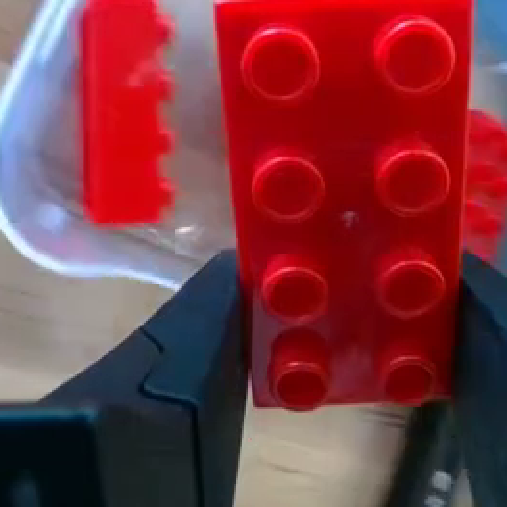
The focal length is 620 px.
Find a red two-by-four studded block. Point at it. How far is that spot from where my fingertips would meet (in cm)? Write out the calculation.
Where the fingertips would meet: pixel (338, 277), depth ≈ 10.9 cm
Red two-by-four studded block: pixel (346, 169), depth ≈ 7.8 cm
Forward = object depth - fingertip depth = 7.8 - 10.9 = -3.1 cm
Right of the fingertips ≈ -0.2 cm
Down from the fingertips ≈ -1.9 cm
Total distance = sqrt(forward^2 + right^2 + down^2) = sqrt((-3.1)^2 + (-0.2)^2 + (-1.9)^2) = 3.6 cm
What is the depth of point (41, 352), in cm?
20.1
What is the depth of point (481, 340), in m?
0.08
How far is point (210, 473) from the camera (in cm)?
7.1
